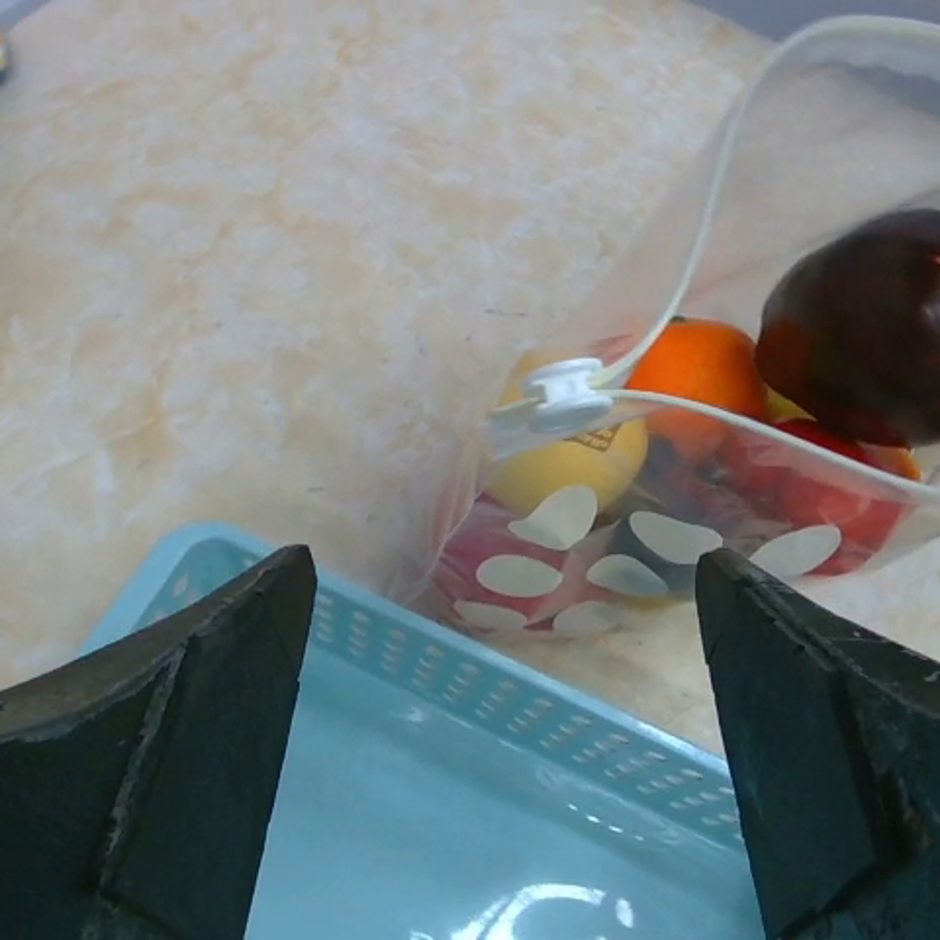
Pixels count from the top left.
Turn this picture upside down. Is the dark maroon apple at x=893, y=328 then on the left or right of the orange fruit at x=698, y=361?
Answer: left
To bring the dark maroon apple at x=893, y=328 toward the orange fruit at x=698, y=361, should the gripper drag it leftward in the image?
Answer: yes
